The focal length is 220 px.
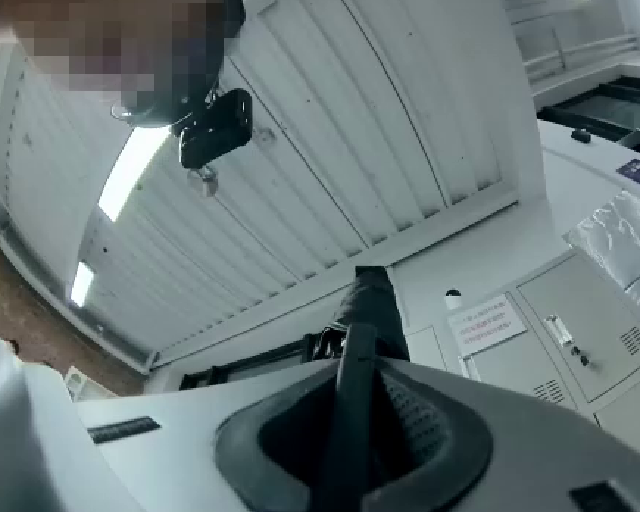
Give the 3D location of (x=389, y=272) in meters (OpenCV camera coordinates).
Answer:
(0.523, 0.132, 1.631)

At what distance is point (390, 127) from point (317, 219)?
843 mm

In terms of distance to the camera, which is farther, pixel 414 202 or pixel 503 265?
pixel 414 202

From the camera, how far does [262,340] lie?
228.2cm

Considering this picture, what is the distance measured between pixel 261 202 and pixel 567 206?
2160 millimetres

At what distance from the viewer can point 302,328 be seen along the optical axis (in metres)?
2.08

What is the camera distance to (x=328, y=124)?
1.26m

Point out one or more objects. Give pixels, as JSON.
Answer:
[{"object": "canopy", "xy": [371, 302]}, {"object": "dark handle", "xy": [340, 464]}]

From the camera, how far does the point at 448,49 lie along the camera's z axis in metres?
0.87

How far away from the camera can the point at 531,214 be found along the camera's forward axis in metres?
1.07

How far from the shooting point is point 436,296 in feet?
4.03

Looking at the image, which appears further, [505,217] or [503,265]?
[505,217]

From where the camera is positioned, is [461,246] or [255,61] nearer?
[255,61]

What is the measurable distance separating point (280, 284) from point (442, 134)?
1.85 metres

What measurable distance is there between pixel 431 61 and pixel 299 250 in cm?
166.7

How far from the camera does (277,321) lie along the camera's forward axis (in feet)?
6.84

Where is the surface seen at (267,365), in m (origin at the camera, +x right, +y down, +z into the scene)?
(-0.611, 1.207, 2.360)

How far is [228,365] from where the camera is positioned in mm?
2739
